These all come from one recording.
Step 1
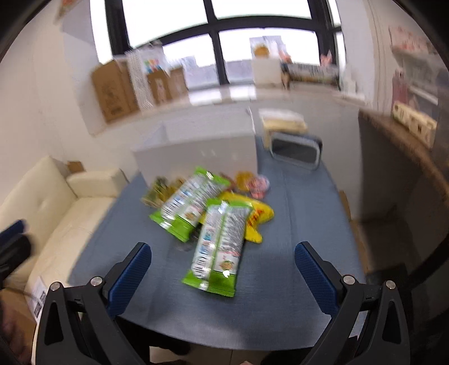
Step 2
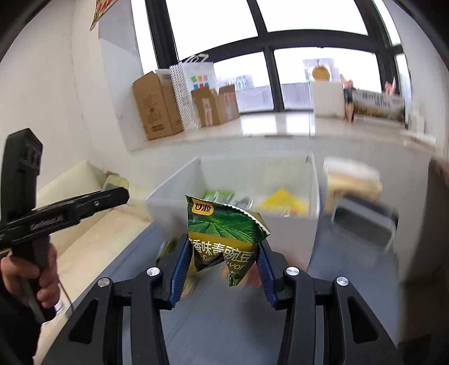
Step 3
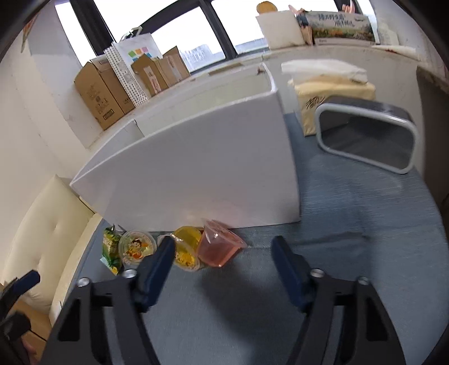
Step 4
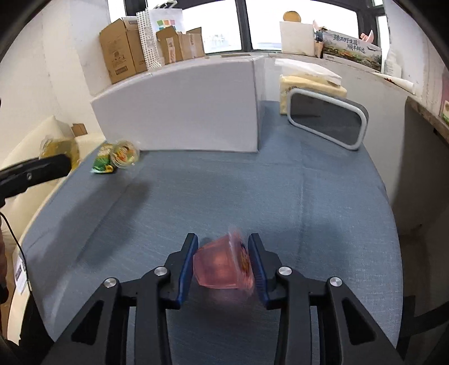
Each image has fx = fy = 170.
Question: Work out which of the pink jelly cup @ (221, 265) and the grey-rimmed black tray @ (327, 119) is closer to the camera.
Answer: the pink jelly cup

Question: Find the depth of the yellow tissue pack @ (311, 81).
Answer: 234 mm

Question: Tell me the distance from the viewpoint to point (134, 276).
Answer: 122 mm

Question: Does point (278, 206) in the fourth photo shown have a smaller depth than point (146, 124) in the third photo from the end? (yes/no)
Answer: yes

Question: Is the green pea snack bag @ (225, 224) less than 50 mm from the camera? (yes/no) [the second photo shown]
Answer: no

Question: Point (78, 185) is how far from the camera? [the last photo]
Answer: 233 mm

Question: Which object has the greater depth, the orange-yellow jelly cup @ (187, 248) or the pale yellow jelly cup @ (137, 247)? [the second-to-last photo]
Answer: the pale yellow jelly cup

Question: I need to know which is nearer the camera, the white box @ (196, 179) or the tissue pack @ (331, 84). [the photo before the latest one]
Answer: the white box

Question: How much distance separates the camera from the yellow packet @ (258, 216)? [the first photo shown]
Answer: 291 mm

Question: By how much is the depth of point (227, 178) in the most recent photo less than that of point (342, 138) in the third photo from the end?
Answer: 187 mm

